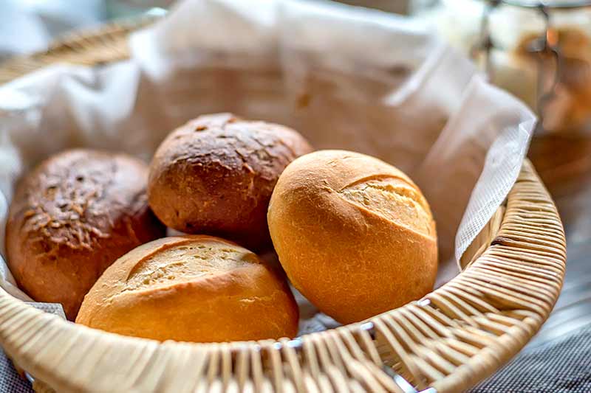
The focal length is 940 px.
> What depth does the camera see the crusty bread roll located at (191, 295) at?
0.413 m or so.
> the depth at the dark brown bread roll located at (77, 223)?
0.485 m, roughly.
> is the surface at (43, 130) further away than 0.7 m from cam
Return a boolean.
false
> what's the real distance the dark brown bread roll located at (77, 223) to the crusty bread roll located at (191, 295)
Best guess: 0.103 m.
> How far would I have to move to get from the surface at (43, 130) to the surface at (145, 59) in a straight line?
The distance is about 0.082 m.
> What distance separates the surface at (145, 59) from the camera?
0.602 m.
> Where along the depth axis is the surface at (275, 37), counting from the camera?
The surface at (275, 37) sits about 0.606 m away.
> Is the surface at (566, 156) nearer than 0.3 m to the camera or not? Return a boolean.
false
